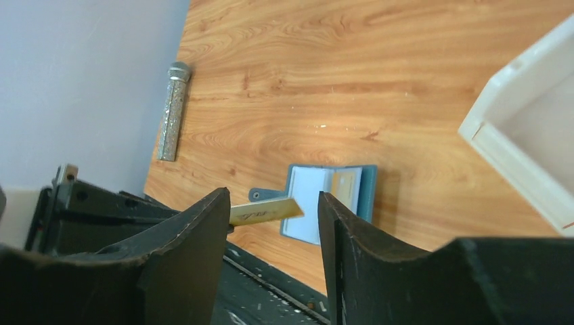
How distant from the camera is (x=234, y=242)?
0.484 metres

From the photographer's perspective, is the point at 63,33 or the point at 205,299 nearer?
the point at 205,299

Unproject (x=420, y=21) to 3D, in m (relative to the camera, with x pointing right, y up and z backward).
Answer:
(0.160, 0.164, -0.338)

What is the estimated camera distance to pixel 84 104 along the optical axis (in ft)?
2.223

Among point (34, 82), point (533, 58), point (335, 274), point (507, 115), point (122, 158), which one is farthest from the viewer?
point (122, 158)

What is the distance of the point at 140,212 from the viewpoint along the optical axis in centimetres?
21.7

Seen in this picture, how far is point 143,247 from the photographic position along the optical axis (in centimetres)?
7.5

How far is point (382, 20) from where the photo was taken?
373mm

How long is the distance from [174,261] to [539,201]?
0.260 m

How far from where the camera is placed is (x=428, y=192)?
0.985 ft

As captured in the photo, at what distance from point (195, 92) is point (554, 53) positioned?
611 mm

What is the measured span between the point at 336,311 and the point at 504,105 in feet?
0.782

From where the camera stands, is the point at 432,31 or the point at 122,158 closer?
the point at 432,31

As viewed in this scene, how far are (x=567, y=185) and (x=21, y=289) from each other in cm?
32.7

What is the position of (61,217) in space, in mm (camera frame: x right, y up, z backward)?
(-145, -37, -187)

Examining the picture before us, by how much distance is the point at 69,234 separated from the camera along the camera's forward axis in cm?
18.1

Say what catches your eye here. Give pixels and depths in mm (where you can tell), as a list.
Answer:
- white bin (535, 135): 249 mm
- glittery tube (172, 112): 658 mm
- card holder (315, 204)
- gold credit card (267, 212): 220 mm

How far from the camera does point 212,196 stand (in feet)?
0.427
